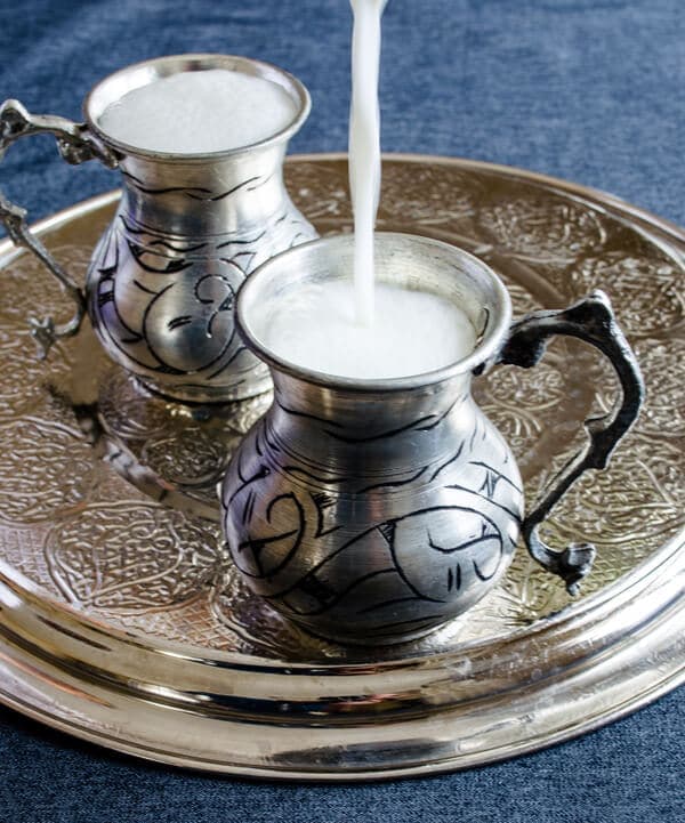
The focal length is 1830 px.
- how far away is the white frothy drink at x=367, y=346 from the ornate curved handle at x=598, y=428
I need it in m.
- 0.066 m
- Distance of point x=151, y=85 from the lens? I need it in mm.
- 590 mm
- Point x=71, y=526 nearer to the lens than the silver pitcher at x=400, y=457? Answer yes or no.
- No
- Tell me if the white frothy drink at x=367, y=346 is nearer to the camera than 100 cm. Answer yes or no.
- Yes
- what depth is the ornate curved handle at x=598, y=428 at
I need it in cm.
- 48.4 cm
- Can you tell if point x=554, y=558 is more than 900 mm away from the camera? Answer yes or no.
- No
